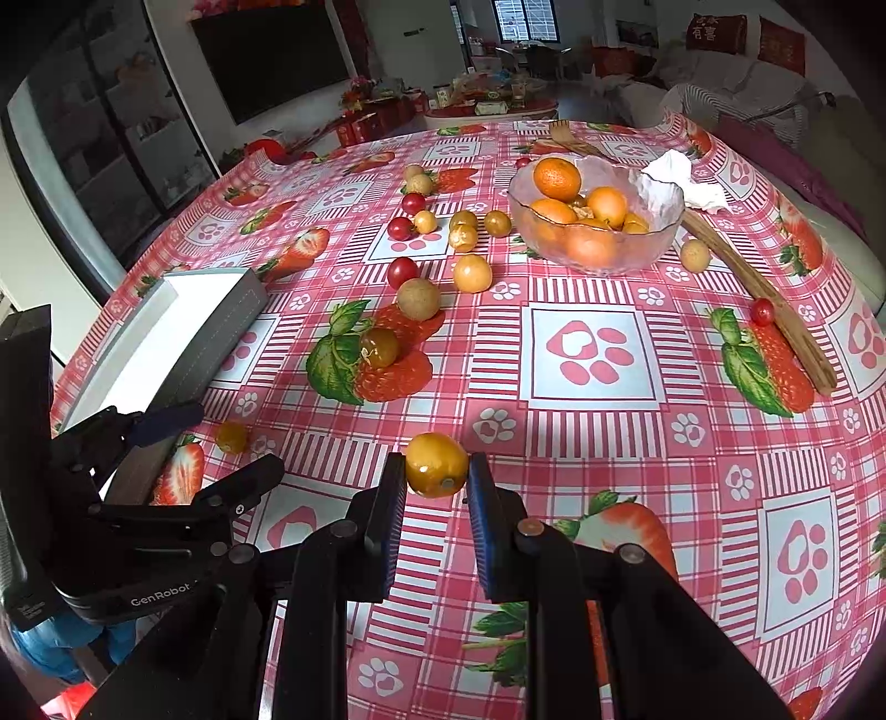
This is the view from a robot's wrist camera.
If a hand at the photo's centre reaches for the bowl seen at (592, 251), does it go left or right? Right.
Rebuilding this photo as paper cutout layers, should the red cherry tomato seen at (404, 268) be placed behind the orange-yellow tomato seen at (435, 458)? Yes.
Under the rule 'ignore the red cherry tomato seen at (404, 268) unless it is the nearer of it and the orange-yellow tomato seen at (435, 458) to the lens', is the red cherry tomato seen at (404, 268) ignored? Yes.
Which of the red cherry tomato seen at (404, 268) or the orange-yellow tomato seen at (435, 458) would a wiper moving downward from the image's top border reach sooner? The red cherry tomato.
